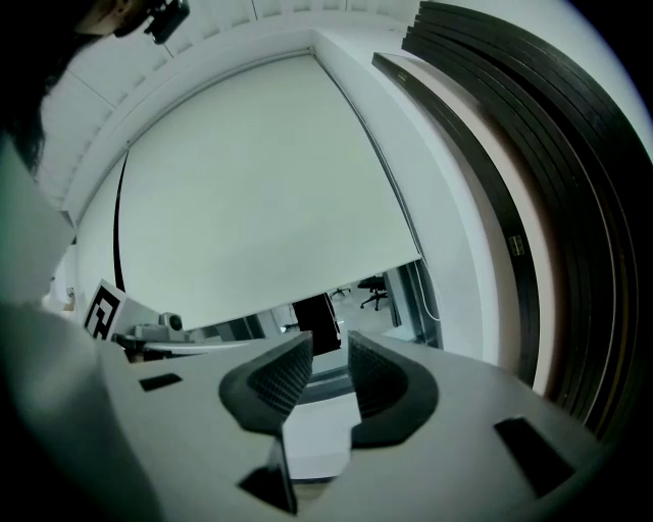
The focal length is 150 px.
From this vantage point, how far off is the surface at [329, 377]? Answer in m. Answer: 0.778 m
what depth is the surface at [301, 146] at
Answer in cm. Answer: 64.8 cm
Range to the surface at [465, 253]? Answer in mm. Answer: 389 mm
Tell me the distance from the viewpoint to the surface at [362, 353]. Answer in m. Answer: 0.085 m
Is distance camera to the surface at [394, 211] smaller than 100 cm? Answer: yep
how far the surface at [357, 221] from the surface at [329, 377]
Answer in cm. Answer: 88.6 cm
